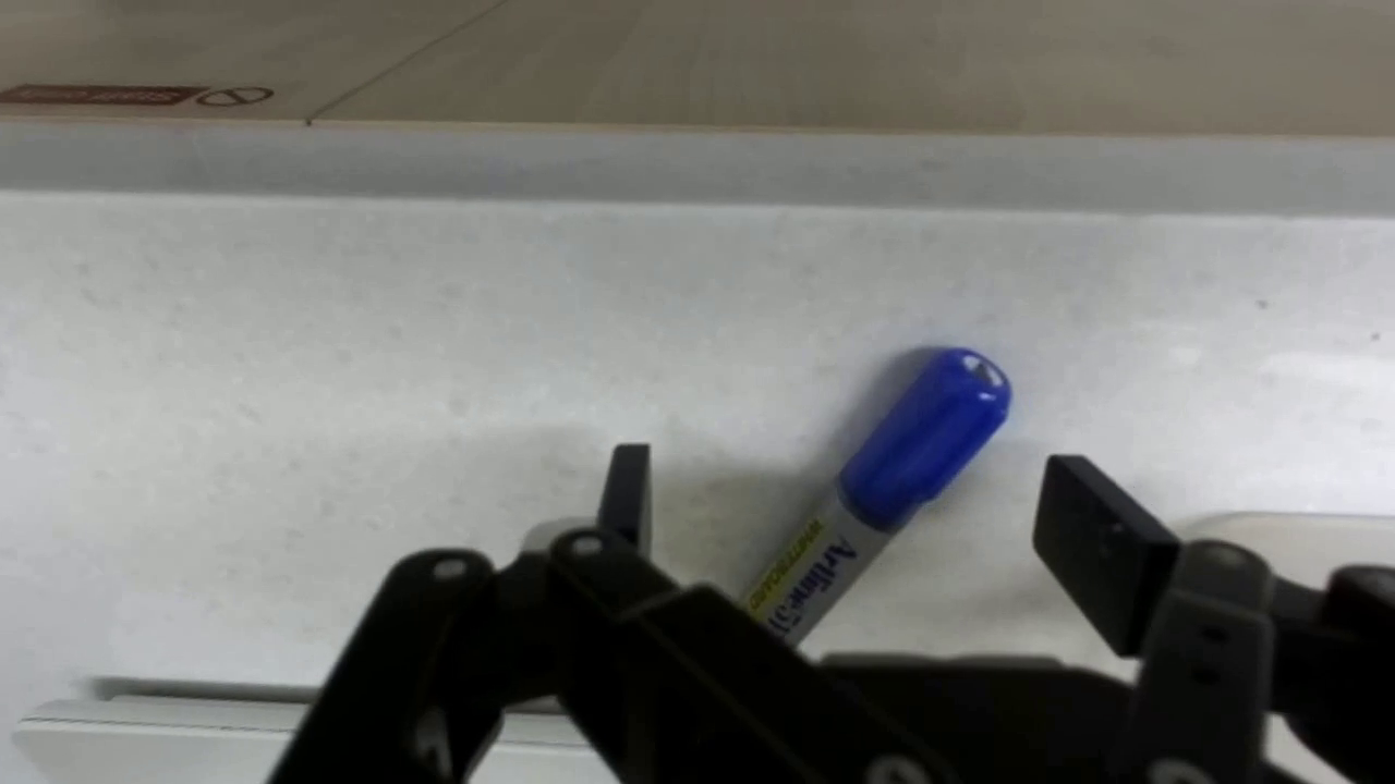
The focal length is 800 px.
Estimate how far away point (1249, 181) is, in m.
0.155
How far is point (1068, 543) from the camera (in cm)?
15.0
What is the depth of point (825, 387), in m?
0.169
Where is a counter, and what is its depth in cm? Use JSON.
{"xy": [327, 359], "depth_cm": 17.3}
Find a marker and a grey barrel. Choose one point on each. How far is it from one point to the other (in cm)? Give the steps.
Marker: pixel (881, 490), depth: about 16.3 cm
Grey barrel: pixel (813, 575), depth: about 17.6 cm
Difference across the image: about 2.4 cm
Depth difference = 17.6 - 16.3 = 1.3 cm
Straight-line distance = sqrt(difference across the image^2 + depth difference^2) = sqrt(2.4^2 + 1.3^2) = 2.7 cm
